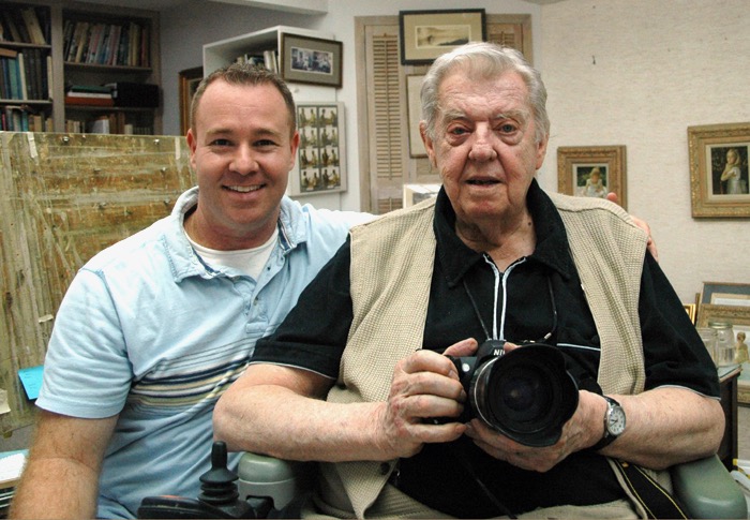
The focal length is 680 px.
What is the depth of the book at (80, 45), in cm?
549.6
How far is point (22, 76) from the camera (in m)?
5.11
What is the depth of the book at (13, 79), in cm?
505.5
